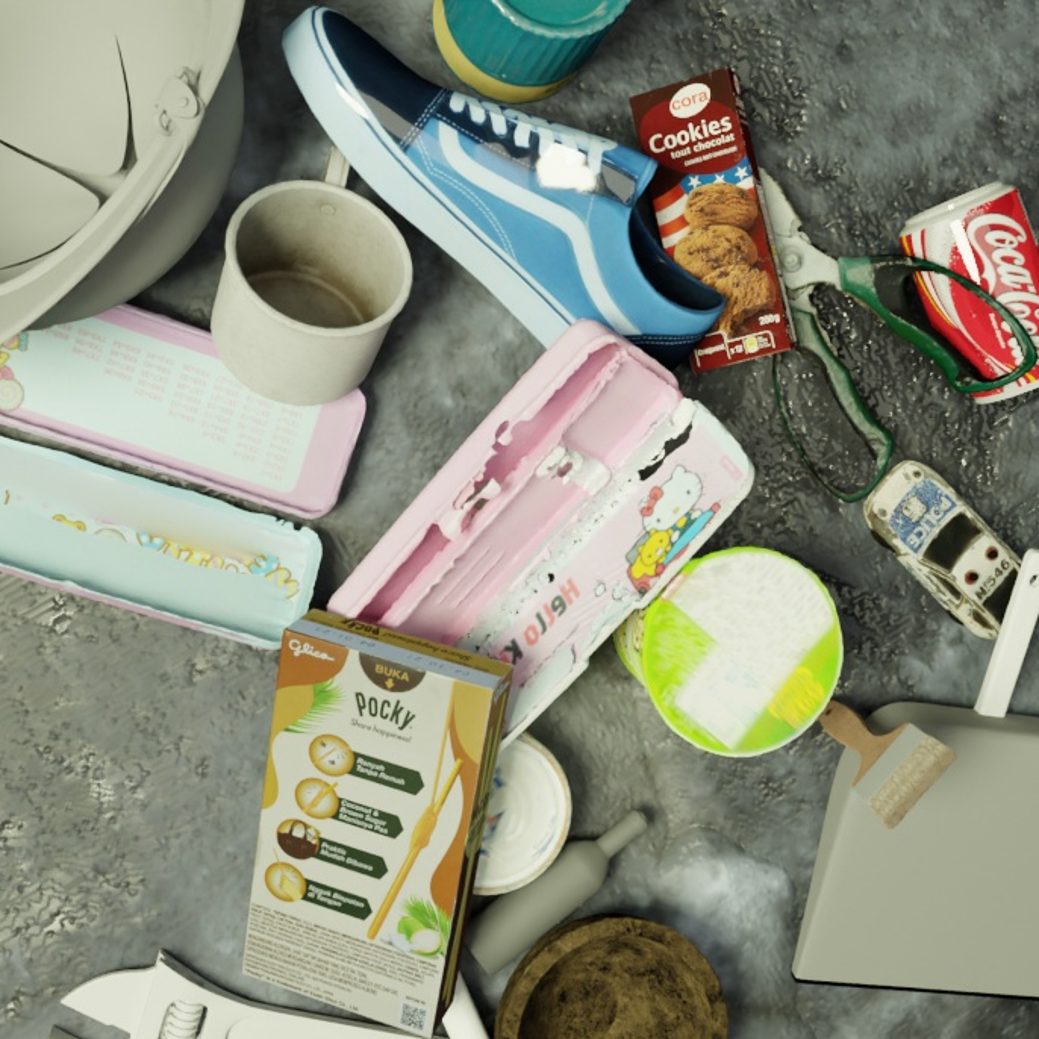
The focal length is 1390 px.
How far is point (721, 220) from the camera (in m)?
0.69
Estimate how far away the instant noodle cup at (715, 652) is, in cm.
69.4
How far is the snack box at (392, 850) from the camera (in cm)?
65.7
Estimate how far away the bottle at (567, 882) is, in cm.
72.7
